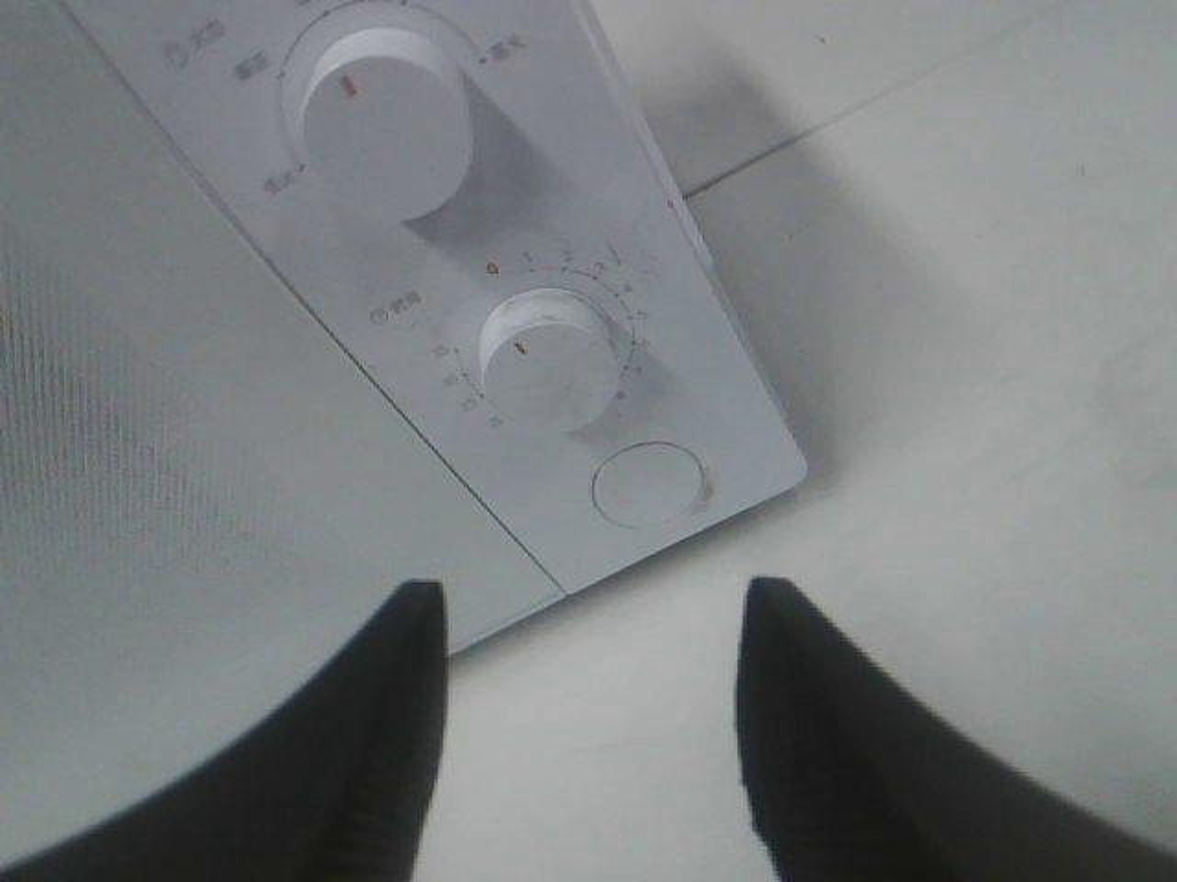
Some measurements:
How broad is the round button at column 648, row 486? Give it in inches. around 1.4 inches
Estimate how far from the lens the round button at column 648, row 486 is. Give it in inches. around 11.4 inches
